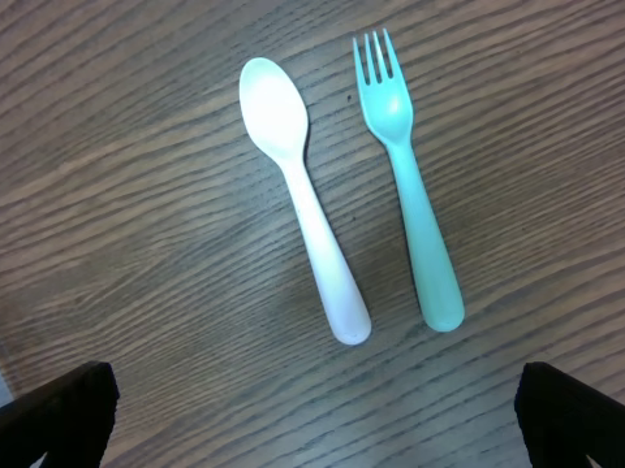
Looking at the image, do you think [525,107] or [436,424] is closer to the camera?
[525,107]

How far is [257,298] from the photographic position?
239 millimetres

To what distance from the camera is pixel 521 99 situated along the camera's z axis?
218 millimetres

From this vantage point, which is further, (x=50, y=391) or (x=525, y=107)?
(x=525, y=107)

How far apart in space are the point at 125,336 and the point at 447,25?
24.8 centimetres

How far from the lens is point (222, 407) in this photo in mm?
247

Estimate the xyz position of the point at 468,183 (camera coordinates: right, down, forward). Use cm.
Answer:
(8.3, -2.7, 22.5)

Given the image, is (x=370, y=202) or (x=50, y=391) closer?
(x=50, y=391)

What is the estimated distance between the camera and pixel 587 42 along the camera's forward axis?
0.699 feet

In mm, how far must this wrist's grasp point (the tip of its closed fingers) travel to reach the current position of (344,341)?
143

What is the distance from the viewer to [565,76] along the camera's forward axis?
216mm

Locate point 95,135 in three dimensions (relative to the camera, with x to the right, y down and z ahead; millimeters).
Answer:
(-122, -56, 236)

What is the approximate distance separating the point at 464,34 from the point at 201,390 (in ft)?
0.802

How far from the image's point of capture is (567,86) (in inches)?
8.50

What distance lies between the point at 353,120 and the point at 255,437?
19.0cm

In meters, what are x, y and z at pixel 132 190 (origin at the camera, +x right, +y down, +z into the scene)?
(-0.102, -0.025, 0.238)

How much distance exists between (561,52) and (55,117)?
276 mm

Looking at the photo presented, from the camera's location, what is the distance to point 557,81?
21.6cm

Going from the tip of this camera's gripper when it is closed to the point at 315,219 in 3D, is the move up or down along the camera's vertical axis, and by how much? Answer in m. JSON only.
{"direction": "up", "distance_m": 0.042}

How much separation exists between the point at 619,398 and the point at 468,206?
135mm

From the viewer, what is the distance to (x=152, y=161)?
9.28 inches

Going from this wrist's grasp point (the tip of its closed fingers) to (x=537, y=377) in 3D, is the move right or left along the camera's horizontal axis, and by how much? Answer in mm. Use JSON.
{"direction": "right", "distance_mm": 47}

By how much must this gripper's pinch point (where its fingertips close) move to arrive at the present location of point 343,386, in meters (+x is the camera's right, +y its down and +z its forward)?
(0.018, 0.053, 0.146)

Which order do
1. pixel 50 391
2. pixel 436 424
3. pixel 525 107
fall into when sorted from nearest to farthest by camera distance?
pixel 50 391 → pixel 525 107 → pixel 436 424

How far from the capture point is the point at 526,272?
0.745ft

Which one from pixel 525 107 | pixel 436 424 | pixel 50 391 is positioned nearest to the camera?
pixel 50 391
